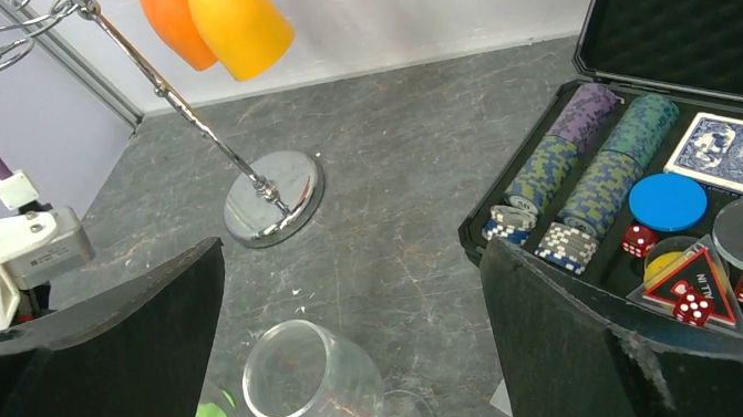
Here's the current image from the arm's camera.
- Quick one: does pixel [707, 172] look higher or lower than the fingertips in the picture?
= higher
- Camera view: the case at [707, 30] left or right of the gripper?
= right
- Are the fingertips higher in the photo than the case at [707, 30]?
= no
